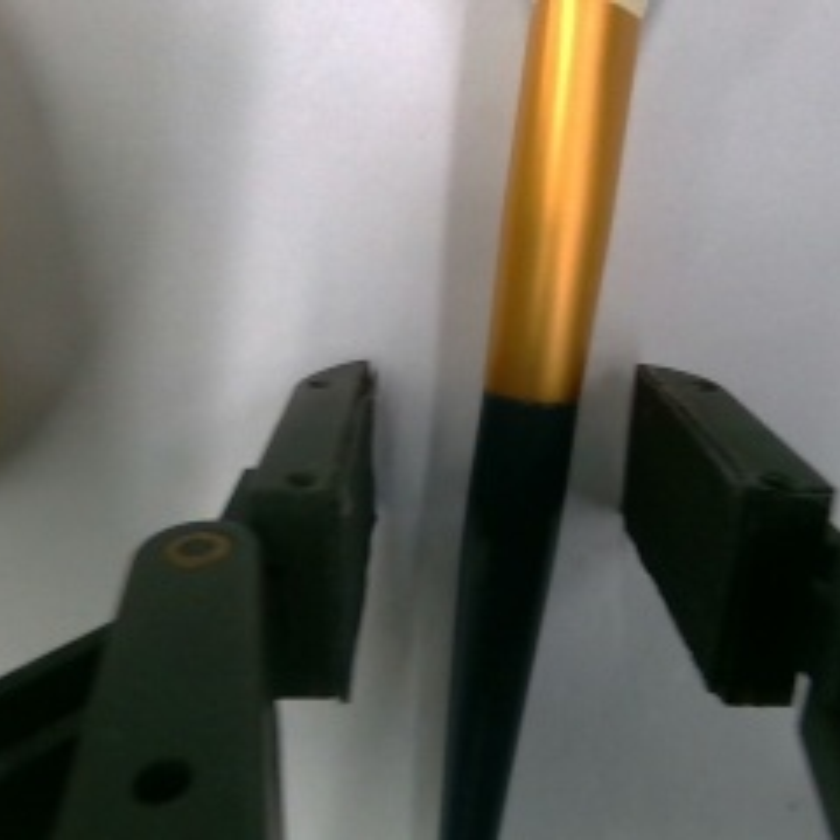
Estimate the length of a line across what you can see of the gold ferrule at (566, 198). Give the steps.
Physical size ≈ 1.2 cm
Opposite edges: (510, 191), (610, 205)
Size in the image = √((610 - 510)² + (205 - 191)²) = 101 px
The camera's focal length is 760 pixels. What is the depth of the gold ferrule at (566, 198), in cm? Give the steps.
Distance = focal length × physical size / size in the image = 760 × 1.2 / 101 = 9.0 cm
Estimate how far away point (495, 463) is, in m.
0.097
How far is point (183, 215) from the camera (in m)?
0.102
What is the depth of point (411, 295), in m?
0.104
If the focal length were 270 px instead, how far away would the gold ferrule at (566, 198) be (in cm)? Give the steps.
Distance = focal length × physical size / size in the image = 270 × 1.2 / 101 = 3.2 cm
